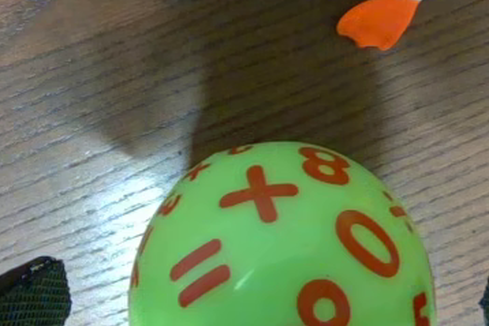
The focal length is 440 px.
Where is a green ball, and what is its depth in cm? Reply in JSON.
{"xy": [283, 281], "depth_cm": 6.9}
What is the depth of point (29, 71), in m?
0.117
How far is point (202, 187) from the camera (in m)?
0.085
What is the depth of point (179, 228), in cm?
8.0
